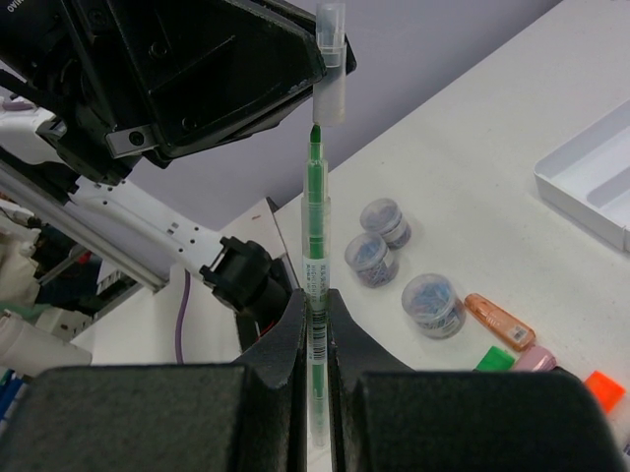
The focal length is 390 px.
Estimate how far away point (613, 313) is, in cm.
36.9
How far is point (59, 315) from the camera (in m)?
2.338
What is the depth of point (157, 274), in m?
0.828
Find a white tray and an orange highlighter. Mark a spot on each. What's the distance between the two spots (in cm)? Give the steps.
White tray: at (583, 177), depth ~ 46.8 cm
Orange highlighter: at (515, 333), depth ~ 39.2 cm
Difference in the image plane ~ 21.1 cm
Depth difference = 46.8 - 39.2 = 7.6 cm
Straight-line distance = sqrt(difference in the image plane**2 + depth difference**2) = sqrt(21.1**2 + 7.6**2) = 22.4 cm
